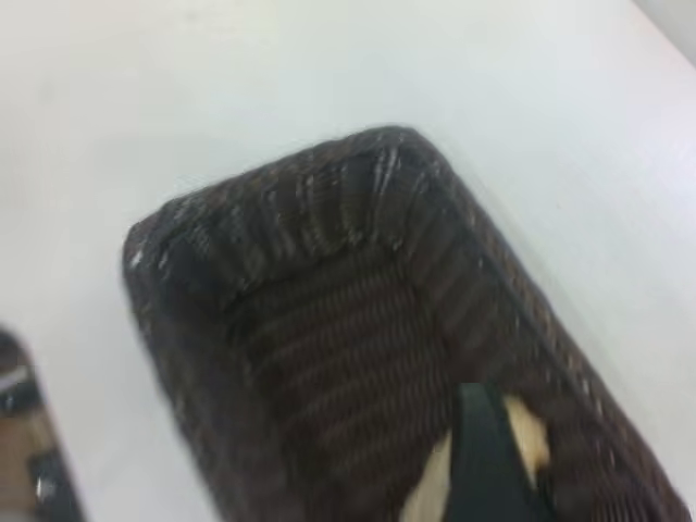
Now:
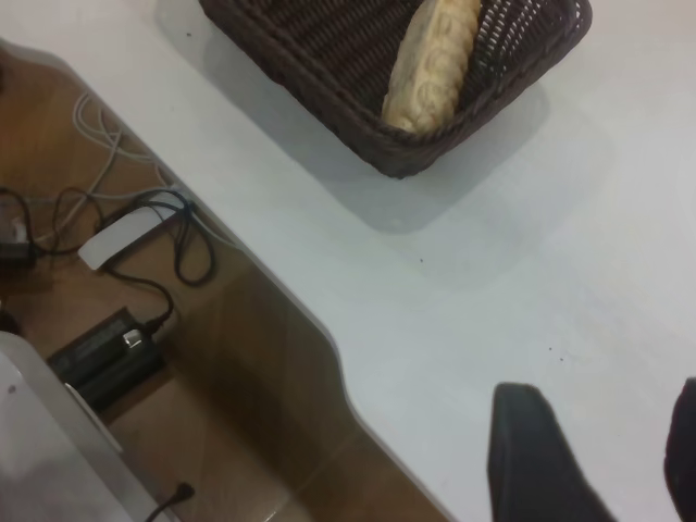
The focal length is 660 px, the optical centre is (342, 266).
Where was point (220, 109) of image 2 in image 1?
[186, 471]
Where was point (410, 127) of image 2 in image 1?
out of view
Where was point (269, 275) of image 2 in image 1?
out of view
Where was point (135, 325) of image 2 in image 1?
hidden
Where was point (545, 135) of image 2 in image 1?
out of view
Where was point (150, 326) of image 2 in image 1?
hidden
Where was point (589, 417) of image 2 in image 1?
out of view
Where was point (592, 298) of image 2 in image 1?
out of view
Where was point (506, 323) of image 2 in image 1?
out of view
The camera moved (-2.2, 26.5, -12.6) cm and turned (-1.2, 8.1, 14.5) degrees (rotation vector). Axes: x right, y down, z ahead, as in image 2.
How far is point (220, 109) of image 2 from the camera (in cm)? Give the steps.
In image 1: (186, 471)
Lens distortion: small
With the camera's turn undone = (186, 471) rotated by (1.2, -8.1, -14.5) degrees = (144, 509)
Shift in y = 509 - 109 = 400 px
Pixels from centre = 509 - 266 = 243 px
Depth = (focal length * move down - pixels from centre * move ahead) / shift = (660 * 26.5 - 243 * (-12.6)) / 400 = (17490 - (-3061.8)) / 400 = 20551.8 / 400 = 51.4 cm
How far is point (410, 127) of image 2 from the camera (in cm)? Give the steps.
In image 1: out of view, so can't triangulate
Depth ≈ 44.6 cm
